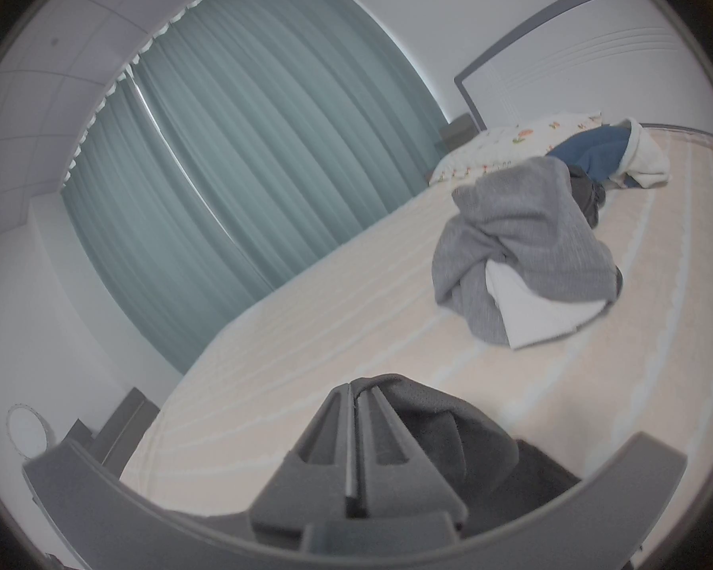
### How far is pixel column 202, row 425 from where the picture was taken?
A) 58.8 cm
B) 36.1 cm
B

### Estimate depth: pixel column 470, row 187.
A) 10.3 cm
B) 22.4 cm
B

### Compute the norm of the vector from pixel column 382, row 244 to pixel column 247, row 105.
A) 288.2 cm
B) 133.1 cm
B

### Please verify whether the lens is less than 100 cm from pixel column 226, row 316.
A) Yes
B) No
B

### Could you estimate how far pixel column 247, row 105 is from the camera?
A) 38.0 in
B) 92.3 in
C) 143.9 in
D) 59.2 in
A

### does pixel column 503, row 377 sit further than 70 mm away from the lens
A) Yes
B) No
A

